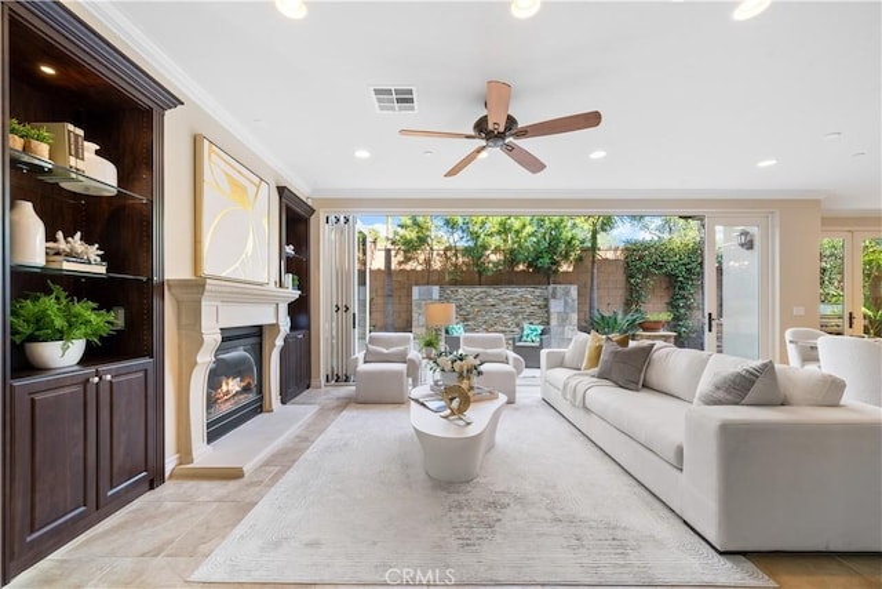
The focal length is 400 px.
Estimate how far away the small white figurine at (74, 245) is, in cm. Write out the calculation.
Edge pixels: (46, 241), (103, 253)
Physical span ≈ 29.8 cm
Span in the image = √((103 - 46)² + (253 - 241)²) = 58 px
Distance = focal length · physical span / span in the image = 400 · 29.8 / 58 = 205.5 cm
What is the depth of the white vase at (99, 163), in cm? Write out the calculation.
Edge pixels: (85, 141), (116, 186)
Physical span ≈ 29.2 cm
Span in the image = √((116 - 85)² + (186 - 141)²) = 55 px
Distance = focal length · physical span / span in the image = 400 · 29.2 / 55 = 212.4 cm
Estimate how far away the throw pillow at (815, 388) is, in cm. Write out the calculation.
Edge pixels: (777, 381), (846, 387)
Physical span ≈ 34.8 cm
Span in the image = √((846 - 777)² + (387 - 381)²) = 69 px
Distance = focal length · physical span / span in the image = 400 · 34.8 / 69 = 201.7 cm
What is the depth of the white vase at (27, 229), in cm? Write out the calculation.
Edge pixels: (27, 200), (27, 266)
Physical span ≈ 28.5 cm
Span in the image = 266 - 200 = 66 px
Distance = focal length · physical span / span in the image = 400 · 28.5 / 66 = 172.7 cm
